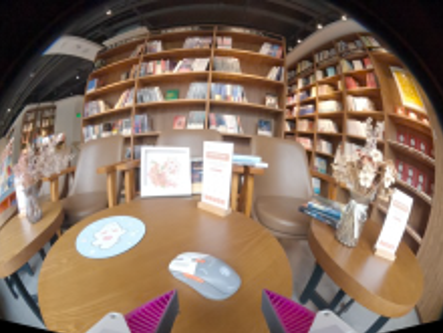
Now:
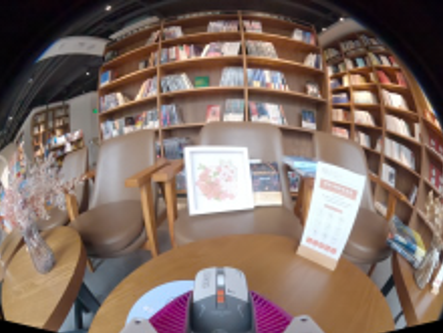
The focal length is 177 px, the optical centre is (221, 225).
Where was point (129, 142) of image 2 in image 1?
[104, 144]
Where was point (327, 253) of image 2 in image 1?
[218, 204]
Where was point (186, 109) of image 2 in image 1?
[156, 120]
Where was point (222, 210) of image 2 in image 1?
[165, 195]
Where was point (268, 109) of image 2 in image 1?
[226, 120]
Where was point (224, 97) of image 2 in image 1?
[189, 109]
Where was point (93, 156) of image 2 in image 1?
[73, 159]
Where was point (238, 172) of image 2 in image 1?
[181, 166]
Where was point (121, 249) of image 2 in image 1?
hidden
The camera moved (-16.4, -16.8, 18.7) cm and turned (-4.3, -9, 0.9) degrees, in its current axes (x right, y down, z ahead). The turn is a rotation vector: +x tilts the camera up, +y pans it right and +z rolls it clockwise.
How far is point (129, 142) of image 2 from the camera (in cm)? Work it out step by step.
Same point in image 1: (104, 144)
Lens distortion: too large to triangulate
Depth by eye ≈ 87.1 cm
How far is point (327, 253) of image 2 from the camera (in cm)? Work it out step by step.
Same point in image 1: (218, 204)
Lens distortion: too large to triangulate
Depth by eye ≈ 34.5 cm
